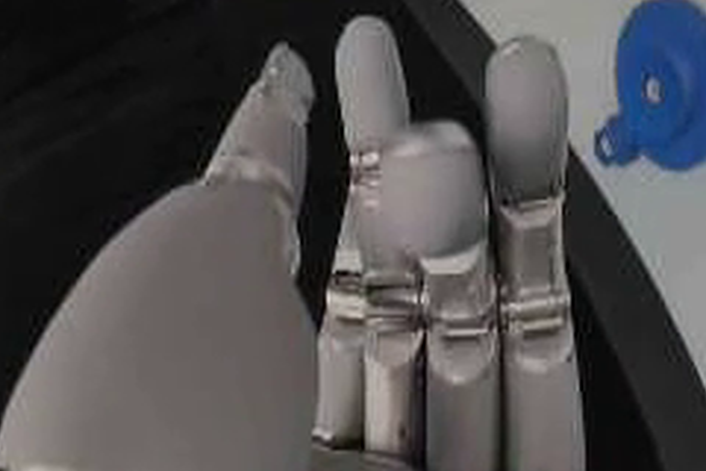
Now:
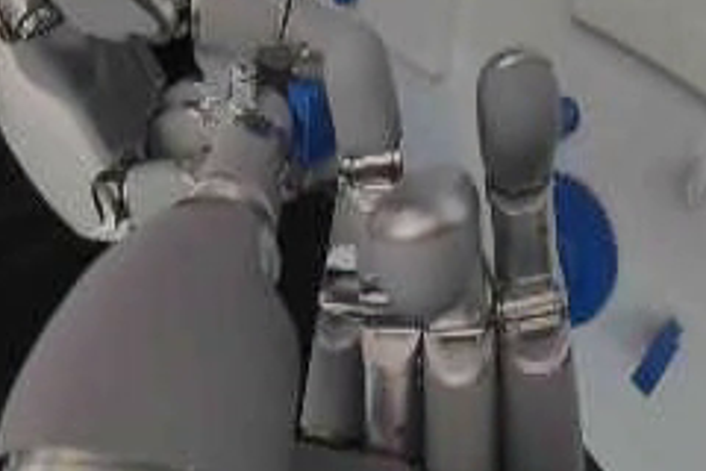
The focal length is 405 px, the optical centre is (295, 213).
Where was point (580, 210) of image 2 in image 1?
[697, 31]
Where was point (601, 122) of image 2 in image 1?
out of view
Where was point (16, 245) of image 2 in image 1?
[126, 93]
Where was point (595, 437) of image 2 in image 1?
[690, 305]
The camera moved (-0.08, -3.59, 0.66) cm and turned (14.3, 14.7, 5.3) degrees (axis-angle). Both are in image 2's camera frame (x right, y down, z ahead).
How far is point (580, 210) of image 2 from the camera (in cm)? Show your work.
Match in image 1: (697, 31)
Lens distortion: too large to triangulate
Depth by eye ~ 14.4 cm
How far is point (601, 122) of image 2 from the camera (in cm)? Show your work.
Match in image 1: out of view, so can't triangulate
Depth by eye ~ 13.2 cm
